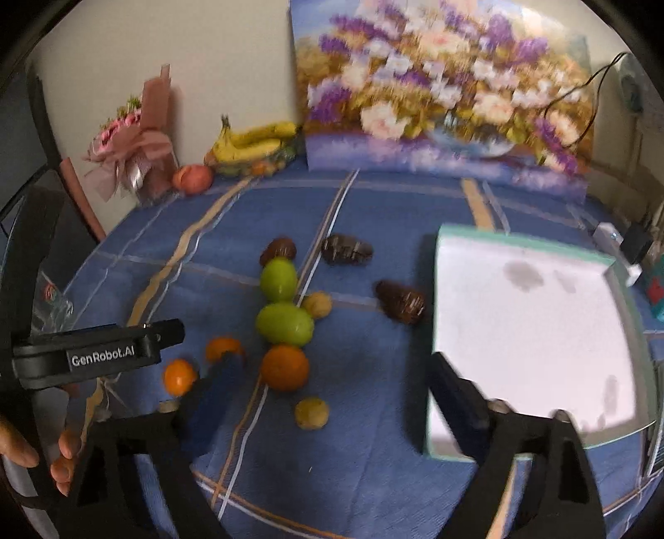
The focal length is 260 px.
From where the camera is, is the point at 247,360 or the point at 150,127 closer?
the point at 247,360

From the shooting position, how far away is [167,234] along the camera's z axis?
0.40m

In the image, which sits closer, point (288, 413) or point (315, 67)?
point (288, 413)

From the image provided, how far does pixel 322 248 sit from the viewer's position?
267 millimetres

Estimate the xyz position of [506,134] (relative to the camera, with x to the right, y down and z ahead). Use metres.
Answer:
(0.300, -0.257, 0.303)

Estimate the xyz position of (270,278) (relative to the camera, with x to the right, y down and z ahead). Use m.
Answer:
(-0.058, -0.006, 0.244)

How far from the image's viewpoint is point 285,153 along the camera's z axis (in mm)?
464

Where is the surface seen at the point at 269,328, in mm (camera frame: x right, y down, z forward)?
(-51, 37, 205)

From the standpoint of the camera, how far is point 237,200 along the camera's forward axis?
1.382 feet

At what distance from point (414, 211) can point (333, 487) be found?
327mm

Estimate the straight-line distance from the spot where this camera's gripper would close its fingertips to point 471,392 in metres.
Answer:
0.07

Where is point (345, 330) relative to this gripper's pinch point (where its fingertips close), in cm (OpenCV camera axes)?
(1.2, 0.5, 9.8)

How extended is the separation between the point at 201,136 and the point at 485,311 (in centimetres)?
72.5

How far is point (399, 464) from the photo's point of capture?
14.5 centimetres

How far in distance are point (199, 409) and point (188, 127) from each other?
0.74 m

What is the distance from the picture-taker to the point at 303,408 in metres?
0.17

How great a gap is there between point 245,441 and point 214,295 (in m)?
0.17

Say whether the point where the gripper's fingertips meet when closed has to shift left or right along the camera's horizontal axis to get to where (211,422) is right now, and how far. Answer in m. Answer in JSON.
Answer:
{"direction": "left", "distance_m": 0.042}

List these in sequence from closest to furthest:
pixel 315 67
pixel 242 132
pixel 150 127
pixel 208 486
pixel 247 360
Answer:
pixel 208 486, pixel 247 360, pixel 315 67, pixel 150 127, pixel 242 132

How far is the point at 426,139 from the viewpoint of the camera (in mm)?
363

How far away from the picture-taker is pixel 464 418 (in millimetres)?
67

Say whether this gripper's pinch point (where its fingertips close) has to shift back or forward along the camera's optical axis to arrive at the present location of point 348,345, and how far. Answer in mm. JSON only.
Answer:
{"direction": "forward", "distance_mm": 88}

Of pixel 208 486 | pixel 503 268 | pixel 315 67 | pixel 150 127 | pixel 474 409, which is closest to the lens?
pixel 474 409

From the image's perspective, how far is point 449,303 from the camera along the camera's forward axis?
225 millimetres

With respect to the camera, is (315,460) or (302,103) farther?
(302,103)

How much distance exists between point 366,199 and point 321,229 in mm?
90

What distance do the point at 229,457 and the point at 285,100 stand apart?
0.60 metres
